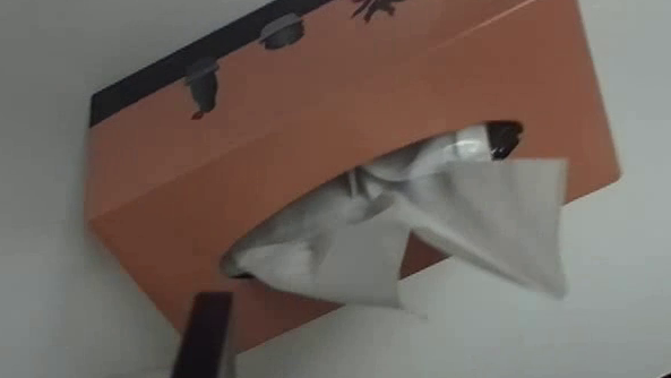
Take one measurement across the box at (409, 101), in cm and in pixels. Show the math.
Physical size ≈ 23.5 cm
Edge pixels: (103, 242), (582, 23)
Apparent size = √((582 - 103)² + (242 - 23)²) = 527 px
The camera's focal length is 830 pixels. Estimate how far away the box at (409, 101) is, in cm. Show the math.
Distance = focal length · physical size / apparent size = 830 · 23.5 / 527 = 37.0 cm
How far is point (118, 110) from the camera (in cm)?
44.5
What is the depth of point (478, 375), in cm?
68.7
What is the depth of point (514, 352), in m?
0.68
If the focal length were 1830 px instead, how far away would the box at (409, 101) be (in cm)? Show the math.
Distance = focal length · physical size / apparent size = 1830 · 23.5 / 527 = 81.6 cm
